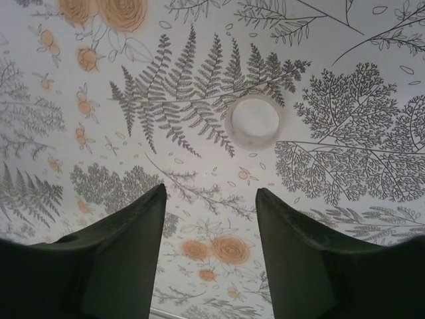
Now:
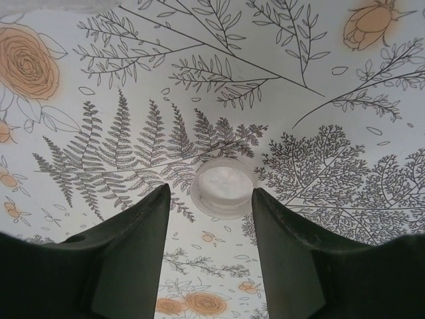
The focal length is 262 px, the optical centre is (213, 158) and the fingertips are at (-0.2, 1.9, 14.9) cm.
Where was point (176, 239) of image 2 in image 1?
[215, 175]
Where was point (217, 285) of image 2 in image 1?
[244, 229]
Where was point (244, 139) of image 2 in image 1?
[288, 74]
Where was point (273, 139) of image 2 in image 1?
[314, 75]
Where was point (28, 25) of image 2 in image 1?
out of view
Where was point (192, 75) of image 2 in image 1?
[253, 12]
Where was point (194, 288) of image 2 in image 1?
[223, 230]
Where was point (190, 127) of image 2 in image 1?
[244, 61]
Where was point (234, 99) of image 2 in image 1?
[285, 35]
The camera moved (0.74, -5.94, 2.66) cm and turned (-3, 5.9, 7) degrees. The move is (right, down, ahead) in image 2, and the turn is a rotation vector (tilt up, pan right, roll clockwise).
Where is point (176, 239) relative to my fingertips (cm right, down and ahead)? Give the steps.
In image 1: (215, 175)
Lens distortion: small
With the camera's turn undone = (215, 175) rotated by (3, -5.9, -7) degrees = (189, 163)
Shift in y = 163 - 239 = -76 px
Pixels from centre = 163 - 158 = 5 px
Depth = (focal length * move down - pixels from centre * move ahead) / shift = (262 * (-5.94) - 5 * 2.66) / (-76) = (-1556.28 - 13.3) / (-76) = -1569.58 / (-76) = 20.7 cm
Right of the camera = (x - centre x) * depth / focal length = (176 - 213) * 20.7 / 262 = -2.9 cm
Down from the camera = (y - centre y) * depth / focal length = (239 - 158) * 20.7 / 262 = 6.4 cm
Offset = (right, down, depth) - fingertips = (-2.9, 6.4, 20.7) - (-0.2, 1.9, 14.9) = (-2.7, 4.5, 5.8) cm
Between the fingers? no
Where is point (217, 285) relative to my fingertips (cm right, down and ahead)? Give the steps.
In image 1: (244, 229)
Lens distortion: small
With the camera's turn undone = (244, 229) rotated by (3, -5.9, -7) degrees = (224, 211)
Shift in y = 211 - 285 = -74 px
Pixels from centre = 211 - 158 = 53 px
Depth = (focal length * move down - pixels from centre * move ahead) / shift = (262 * (-5.94) - 53 * 2.66) / (-74) = (-1556.28 - 140.98) / (-74) = -1697.26 / (-74) = 22.9 cm
Right of the camera = (x - centre x) * depth / focal length = (217 - 213) * 22.9 / 262 = 0.3 cm
Down from the camera = (y - centre y) * depth / focal length = (285 - 158) * 22.9 / 262 = 11.1 cm
Offset = (right, down, depth) - fingertips = (0.3, 11.1, 22.9) - (-0.2, 1.9, 14.9) = (0.5, 9.2, 8.0) cm
Between the fingers? no
